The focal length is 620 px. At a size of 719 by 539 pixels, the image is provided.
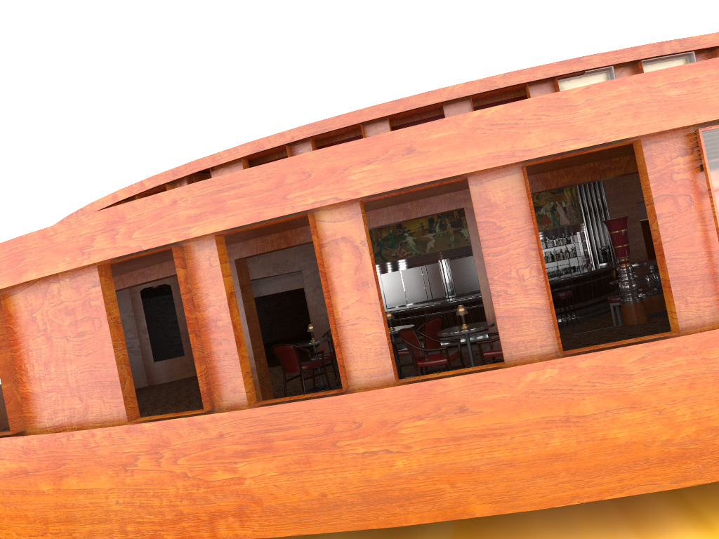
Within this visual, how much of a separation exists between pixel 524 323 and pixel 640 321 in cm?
545

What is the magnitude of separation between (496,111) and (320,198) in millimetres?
1454

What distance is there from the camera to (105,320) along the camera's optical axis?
5.81 meters

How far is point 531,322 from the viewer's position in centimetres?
476

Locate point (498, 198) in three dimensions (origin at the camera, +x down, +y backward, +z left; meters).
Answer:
(-0.61, -4.77, -1.07)

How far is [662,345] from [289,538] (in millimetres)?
3906

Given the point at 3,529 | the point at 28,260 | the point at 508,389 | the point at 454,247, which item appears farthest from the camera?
the point at 454,247

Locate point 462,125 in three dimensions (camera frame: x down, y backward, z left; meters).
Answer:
(-1.12, -4.59, -0.76)

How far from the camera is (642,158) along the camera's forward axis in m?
4.55

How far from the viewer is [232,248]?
8.13 metres

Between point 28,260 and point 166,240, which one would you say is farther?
point 28,260

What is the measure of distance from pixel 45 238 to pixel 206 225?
178 centimetres

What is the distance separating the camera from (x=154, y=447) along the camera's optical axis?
5.41m

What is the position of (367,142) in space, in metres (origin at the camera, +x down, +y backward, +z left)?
(-1.03, -4.72, -0.06)

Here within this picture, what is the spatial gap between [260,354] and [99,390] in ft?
8.64

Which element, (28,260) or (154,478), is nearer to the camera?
(154,478)

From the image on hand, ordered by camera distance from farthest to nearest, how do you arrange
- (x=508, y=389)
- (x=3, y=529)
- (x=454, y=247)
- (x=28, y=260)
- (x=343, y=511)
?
(x=454, y=247) → (x=3, y=529) → (x=28, y=260) → (x=343, y=511) → (x=508, y=389)

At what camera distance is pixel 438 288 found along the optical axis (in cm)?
1689

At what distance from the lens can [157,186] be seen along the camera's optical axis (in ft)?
29.8

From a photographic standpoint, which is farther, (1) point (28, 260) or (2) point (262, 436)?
(1) point (28, 260)

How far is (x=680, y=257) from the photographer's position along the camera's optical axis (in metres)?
4.65

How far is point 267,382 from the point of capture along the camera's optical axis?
8.30 metres

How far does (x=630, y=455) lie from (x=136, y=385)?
12.8 metres
